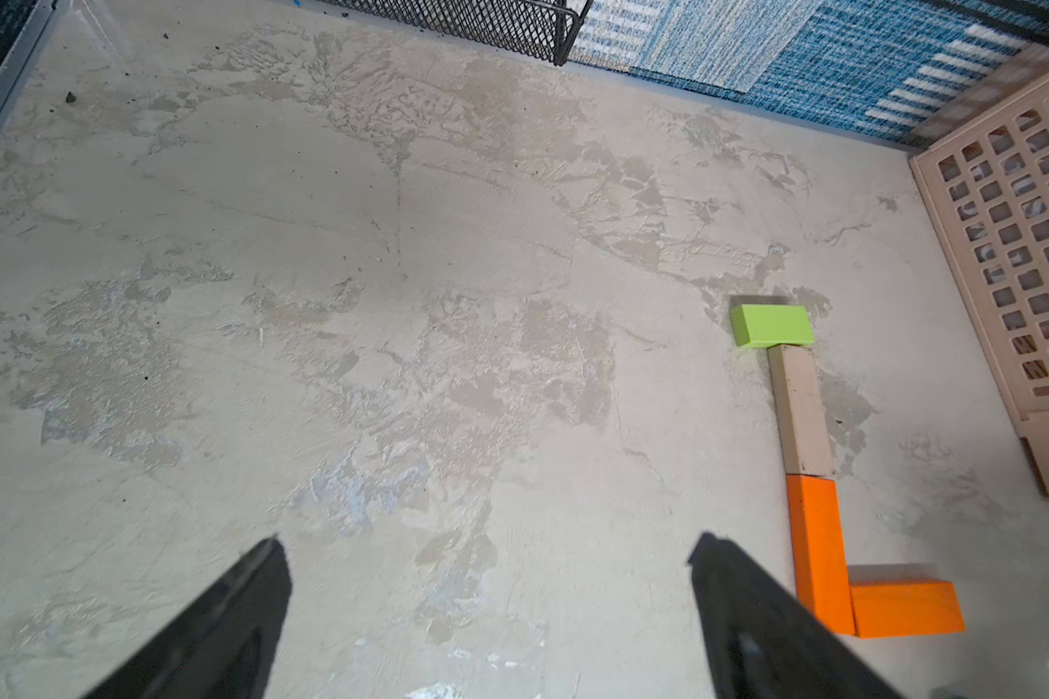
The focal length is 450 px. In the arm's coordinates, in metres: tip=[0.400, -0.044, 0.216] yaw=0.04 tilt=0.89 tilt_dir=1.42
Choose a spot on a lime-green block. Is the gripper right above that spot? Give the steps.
Lime-green block: pixel (768, 326)
Going straight down, the gripper lands at: (435, 531)
Error right in the picture ≈ 0.246 m
Error up in the picture ≈ 0.132 m
Picture right, in the arm's axes = (cos(yaw), sin(yaw)) = (cos(0.04), sin(0.04)) = (0.999, 0.040)
Picture up, in the arm's axes = (-sin(yaw), cos(yaw)) = (-0.040, 0.999)
Move = error right * picture right + error up * picture up = 0.246 * (0.999, 0.040) + 0.132 * (-0.040, 0.999) = (0.240, 0.142) m
Target = tip + move = (0.400, -0.044) + (0.240, 0.142) = (0.640, 0.098) m
Distance to move = sqrt(0.240^2 + 0.142^2) = 0.279 m
Lined up (within 0.02 m)? 0.279 >= 0.02, so no
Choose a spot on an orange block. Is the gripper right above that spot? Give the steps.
Orange block: pixel (813, 492)
Going straight down, the gripper lands at: (435, 531)
Error right in the picture ≈ 0.261 m
Error up in the picture ≈ 0.020 m
Picture right, in the arm's axes = (cos(yaw), sin(yaw)) = (cos(0.04), sin(0.04)) = (0.999, 0.040)
Picture up, in the arm's axes = (-sin(yaw), cos(yaw)) = (-0.040, 0.999)
Move = error right * picture right + error up * picture up = 0.261 * (0.999, 0.040) + 0.020 * (-0.040, 0.999) = (0.260, 0.030) m
Target = tip + move = (0.400, -0.044) + (0.260, 0.030) = (0.660, -0.014) m
Distance to move = sqrt(0.260^2 + 0.030^2) = 0.262 m
Lined up (within 0.02 m)? 0.262 >= 0.02, so no
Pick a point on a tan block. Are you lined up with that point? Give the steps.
Tan block: pixel (800, 410)
Going straight down, the gripper lands at: (435, 531)
Error right in the picture ≈ 0.263 m
Error up in the picture ≈ 0.073 m
Picture right, in the arm's axes = (cos(yaw), sin(yaw)) = (cos(0.04), sin(0.04)) = (0.999, 0.040)
Picture up, in the arm's axes = (-sin(yaw), cos(yaw)) = (-0.040, 0.999)
Move = error right * picture right + error up * picture up = 0.263 * (0.999, 0.040) + 0.073 * (-0.040, 0.999) = (0.260, 0.083) m
Target = tip + move = (0.400, -0.044) + (0.260, 0.083) = (0.660, 0.039) m
Distance to move = sqrt(0.260^2 + 0.083^2) = 0.273 m
Lined up (within 0.02 m)? 0.273 >= 0.02, so no
